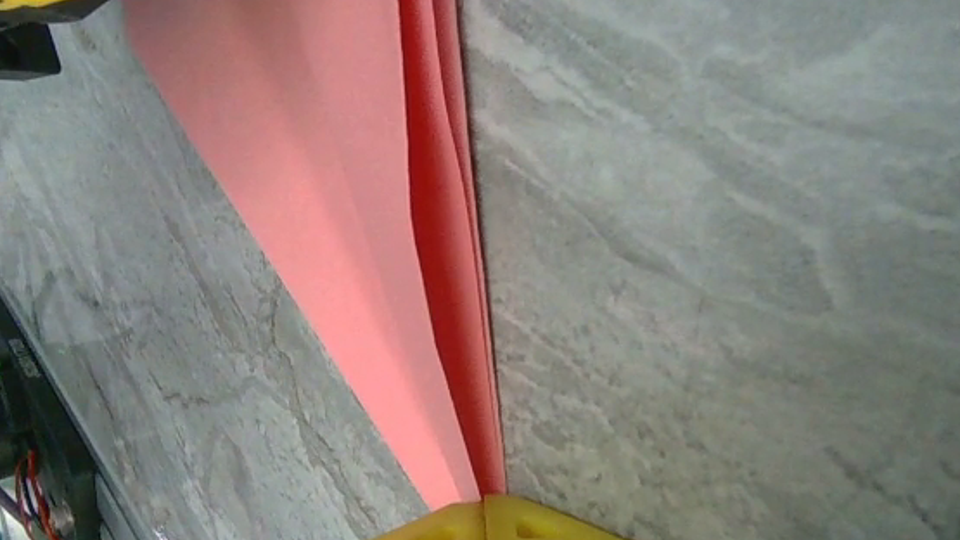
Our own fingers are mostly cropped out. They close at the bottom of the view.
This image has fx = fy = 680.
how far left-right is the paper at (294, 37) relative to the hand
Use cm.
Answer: left 3.1 centimeters
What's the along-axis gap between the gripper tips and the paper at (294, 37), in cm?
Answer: 4.5 centimeters
